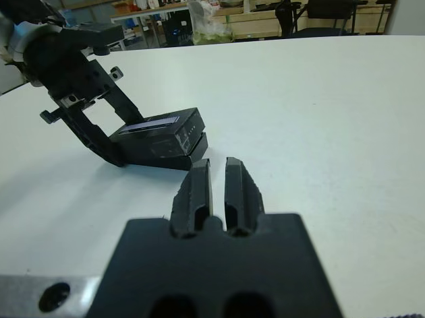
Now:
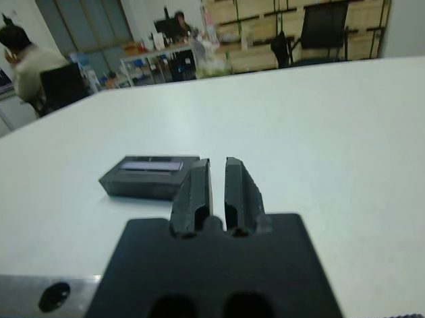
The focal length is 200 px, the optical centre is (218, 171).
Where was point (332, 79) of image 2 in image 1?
[339, 52]
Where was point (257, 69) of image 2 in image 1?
[259, 36]
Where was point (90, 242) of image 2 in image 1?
[90, 208]
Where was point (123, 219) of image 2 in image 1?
[123, 187]
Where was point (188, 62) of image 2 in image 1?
[184, 24]
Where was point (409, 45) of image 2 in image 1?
[416, 22]
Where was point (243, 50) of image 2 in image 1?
[245, 14]
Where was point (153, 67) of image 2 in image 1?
[146, 28]
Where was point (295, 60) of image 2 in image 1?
[299, 29]
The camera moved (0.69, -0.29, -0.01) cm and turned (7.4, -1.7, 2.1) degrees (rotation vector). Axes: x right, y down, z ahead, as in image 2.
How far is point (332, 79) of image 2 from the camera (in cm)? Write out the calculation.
In image 1: (339, 52)
Lens distortion: small
Without the rotation = (339, 52) rotated by (-7.4, 1.7, -2.1) degrees = (335, 79)
Parallax in x = 335 - 332 = 3 px, too small to triangulate
Depth ~ 45.2 cm
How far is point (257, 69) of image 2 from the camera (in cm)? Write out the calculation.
In image 1: (259, 36)
Lens distortion: small
Without the rotation = (259, 36) rotated by (-7.4, 1.7, -2.1) degrees = (258, 69)
Parallax in x = 258 - 257 = 1 px, too small to triangulate
Depth ~ 227.0 cm
